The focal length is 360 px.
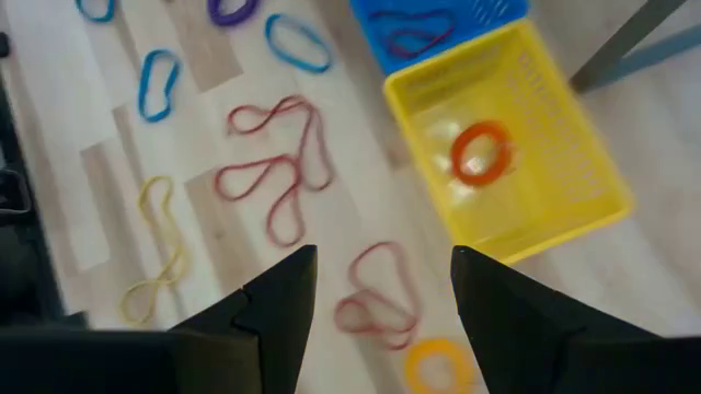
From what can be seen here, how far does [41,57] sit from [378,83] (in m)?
0.348

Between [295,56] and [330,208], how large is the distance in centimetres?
14.8

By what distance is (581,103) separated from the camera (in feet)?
0.971

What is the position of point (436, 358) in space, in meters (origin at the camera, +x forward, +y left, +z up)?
(0.277, -0.067, -0.126)

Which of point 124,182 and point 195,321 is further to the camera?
point 124,182

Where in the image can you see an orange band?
[480, 152]

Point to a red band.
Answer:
(377, 290)

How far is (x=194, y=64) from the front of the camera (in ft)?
1.123

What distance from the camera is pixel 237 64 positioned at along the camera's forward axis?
1.106ft

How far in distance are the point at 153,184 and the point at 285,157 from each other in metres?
0.126

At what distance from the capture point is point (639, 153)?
0.285m

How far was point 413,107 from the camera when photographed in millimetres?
300

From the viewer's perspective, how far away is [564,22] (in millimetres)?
308

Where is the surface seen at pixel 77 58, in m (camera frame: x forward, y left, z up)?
(0.358, 0.278, 0.142)

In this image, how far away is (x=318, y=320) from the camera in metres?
0.292

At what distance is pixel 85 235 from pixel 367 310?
10.53 inches

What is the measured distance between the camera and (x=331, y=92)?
322 millimetres

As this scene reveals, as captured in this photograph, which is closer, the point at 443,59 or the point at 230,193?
the point at 443,59
